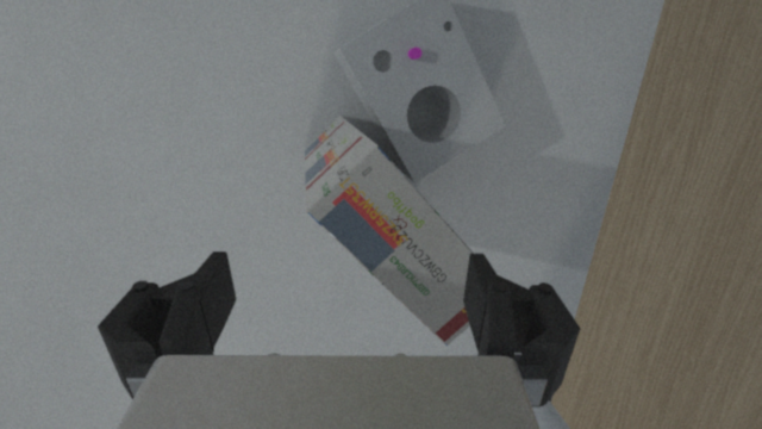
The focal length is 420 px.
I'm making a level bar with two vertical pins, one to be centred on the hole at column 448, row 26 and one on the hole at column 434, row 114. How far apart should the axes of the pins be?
63 mm
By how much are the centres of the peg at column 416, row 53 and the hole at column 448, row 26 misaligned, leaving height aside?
32 mm
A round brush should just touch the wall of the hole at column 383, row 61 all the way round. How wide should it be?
15 mm
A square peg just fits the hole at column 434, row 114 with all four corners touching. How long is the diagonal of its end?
43 mm
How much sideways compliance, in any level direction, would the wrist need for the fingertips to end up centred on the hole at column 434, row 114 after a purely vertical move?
98 mm
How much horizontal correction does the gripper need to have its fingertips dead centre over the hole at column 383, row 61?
100 mm
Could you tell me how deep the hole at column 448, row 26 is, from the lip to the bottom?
5 mm
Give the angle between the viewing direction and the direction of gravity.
20°
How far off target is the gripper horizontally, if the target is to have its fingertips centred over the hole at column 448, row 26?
146 mm
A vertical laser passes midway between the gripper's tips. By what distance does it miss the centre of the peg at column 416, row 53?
116 mm
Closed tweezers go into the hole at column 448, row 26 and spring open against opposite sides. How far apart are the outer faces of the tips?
7 mm
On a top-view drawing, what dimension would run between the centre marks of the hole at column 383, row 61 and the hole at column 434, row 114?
55 mm
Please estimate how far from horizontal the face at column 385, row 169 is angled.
0°
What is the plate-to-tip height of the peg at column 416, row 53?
9 mm
